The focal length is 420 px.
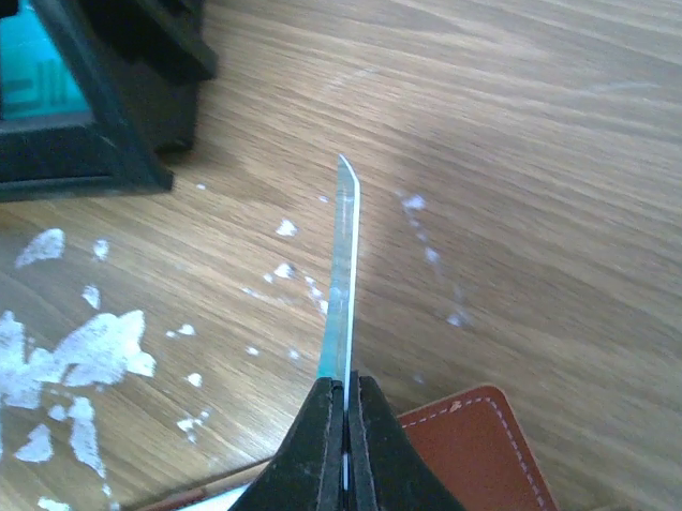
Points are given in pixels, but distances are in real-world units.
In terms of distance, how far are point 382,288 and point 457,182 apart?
1.66 inches

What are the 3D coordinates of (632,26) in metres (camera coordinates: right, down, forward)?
(0.090, -0.071, 0.129)

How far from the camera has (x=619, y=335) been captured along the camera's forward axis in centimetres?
11.6

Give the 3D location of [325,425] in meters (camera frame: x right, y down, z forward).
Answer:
(-0.003, 0.029, 0.070)

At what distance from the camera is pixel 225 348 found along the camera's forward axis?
0.488 feet

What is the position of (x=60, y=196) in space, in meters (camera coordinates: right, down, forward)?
(-0.098, -0.021, 0.146)

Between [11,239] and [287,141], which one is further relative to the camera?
[11,239]

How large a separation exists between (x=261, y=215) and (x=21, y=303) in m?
0.12

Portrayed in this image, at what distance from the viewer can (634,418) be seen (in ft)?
0.37

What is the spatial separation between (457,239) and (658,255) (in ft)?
0.18

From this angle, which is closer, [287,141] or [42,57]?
[287,141]

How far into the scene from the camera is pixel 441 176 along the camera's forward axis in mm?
137

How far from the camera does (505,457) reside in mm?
119

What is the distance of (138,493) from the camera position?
0.489 feet

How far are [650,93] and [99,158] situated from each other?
0.17 meters

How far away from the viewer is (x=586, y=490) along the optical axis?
0.11 metres

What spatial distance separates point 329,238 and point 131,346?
0.288 ft

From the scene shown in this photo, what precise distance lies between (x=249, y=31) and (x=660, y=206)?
157 mm

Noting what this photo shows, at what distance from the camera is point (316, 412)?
2.93 inches

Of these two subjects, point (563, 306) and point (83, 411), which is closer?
point (563, 306)

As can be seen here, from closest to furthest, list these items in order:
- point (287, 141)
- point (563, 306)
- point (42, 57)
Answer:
point (563, 306), point (287, 141), point (42, 57)

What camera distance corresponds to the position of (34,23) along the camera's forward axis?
0.592 ft

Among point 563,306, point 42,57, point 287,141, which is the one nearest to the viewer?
point 563,306
